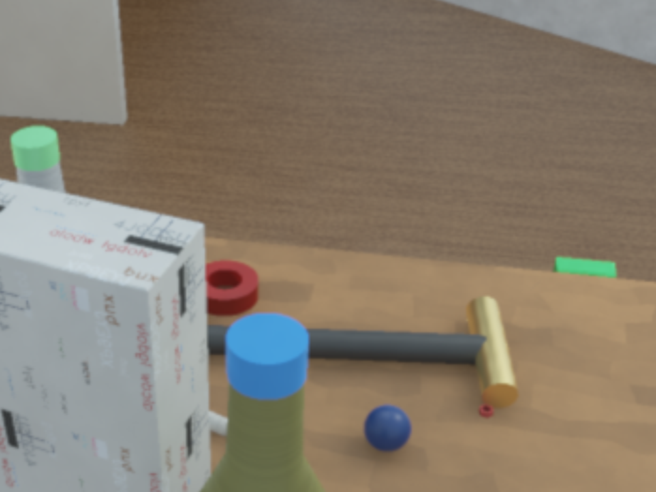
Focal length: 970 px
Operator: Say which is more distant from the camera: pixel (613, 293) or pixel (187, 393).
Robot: pixel (613, 293)
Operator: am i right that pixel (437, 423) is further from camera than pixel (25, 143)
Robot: yes
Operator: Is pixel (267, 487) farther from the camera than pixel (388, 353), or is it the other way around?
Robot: pixel (388, 353)
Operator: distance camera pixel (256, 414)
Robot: 0.360 metres
